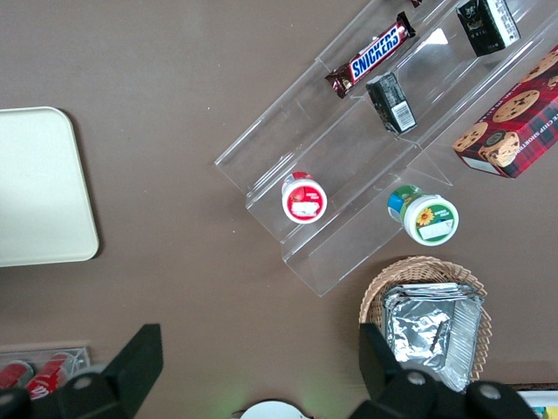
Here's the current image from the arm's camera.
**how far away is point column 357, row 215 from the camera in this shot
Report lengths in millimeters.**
575 mm

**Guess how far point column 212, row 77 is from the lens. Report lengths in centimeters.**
53.6 cm

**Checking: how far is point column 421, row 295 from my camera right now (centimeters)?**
58.0 cm

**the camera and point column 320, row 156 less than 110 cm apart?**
Yep

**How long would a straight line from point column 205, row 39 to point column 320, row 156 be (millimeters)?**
250 mm

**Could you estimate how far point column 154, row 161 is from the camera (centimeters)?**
56.9 cm

